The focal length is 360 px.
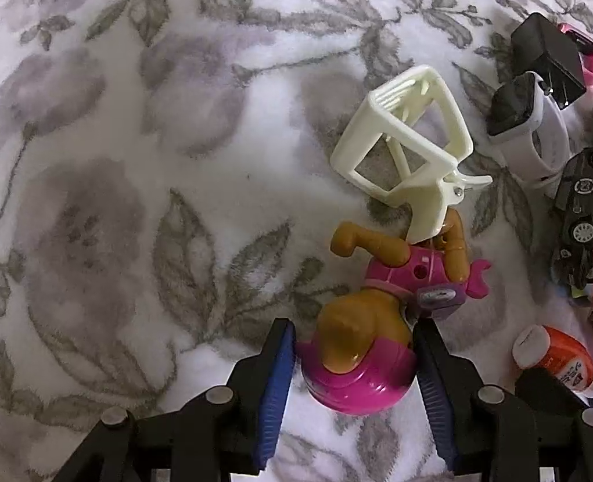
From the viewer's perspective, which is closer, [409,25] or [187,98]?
[187,98]

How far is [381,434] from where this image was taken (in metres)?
0.123

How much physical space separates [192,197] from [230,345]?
0.055 meters

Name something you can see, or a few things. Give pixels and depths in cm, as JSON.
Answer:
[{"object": "toy dog", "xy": [359, 349], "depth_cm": 9.3}]

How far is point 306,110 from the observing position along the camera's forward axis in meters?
0.141

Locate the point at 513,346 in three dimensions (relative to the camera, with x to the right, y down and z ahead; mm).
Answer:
(99, 50, 138)

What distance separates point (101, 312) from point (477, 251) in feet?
0.512

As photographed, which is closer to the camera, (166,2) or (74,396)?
(74,396)

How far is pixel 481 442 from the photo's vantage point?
6.0 cm

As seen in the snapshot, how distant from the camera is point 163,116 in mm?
132

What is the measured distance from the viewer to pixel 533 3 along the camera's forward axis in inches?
7.45

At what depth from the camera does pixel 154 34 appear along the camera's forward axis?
0.449 feet

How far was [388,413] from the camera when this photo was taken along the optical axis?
0.410 ft

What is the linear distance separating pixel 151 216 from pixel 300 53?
9.5cm

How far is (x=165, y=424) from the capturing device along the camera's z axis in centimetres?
7.6

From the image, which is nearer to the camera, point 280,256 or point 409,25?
point 280,256

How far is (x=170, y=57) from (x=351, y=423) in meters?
0.169

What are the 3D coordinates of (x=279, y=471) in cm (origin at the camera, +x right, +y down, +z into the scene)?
(-1.0, 8.8, 11.6)
